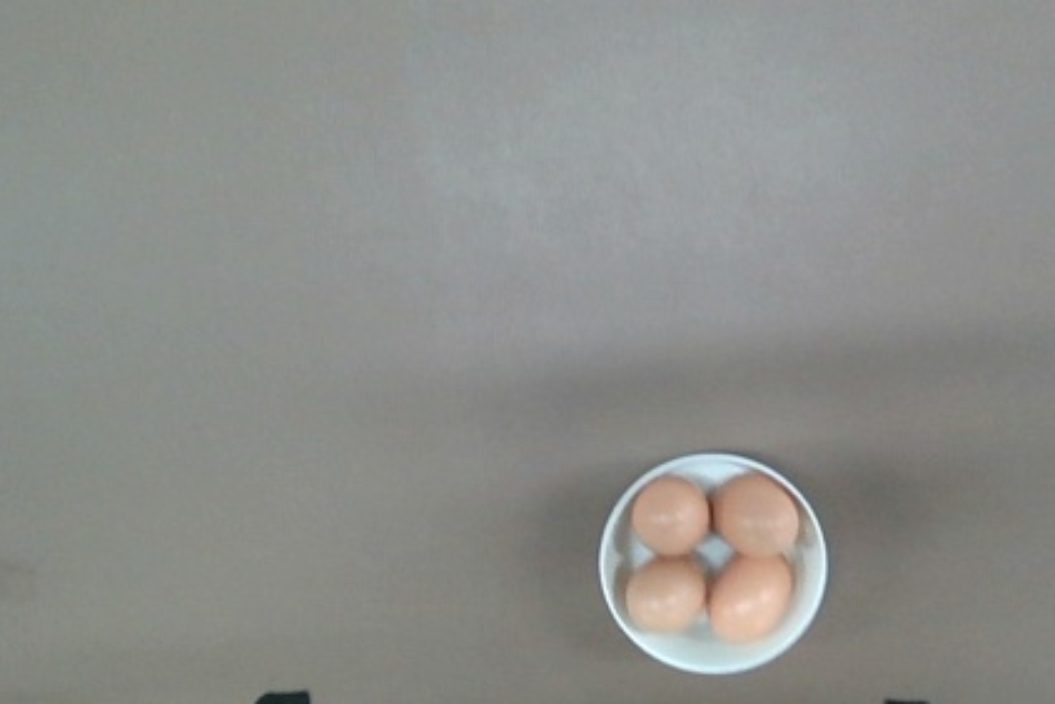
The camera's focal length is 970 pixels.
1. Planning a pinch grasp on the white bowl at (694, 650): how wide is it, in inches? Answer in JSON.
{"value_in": 4.8}
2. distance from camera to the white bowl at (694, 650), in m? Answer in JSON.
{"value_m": 0.522}
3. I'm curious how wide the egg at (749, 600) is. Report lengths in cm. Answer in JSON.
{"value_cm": 4.2}
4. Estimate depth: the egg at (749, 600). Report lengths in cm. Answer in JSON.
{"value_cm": 50.9}
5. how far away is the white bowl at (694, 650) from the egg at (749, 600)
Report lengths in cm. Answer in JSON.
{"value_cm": 4.3}
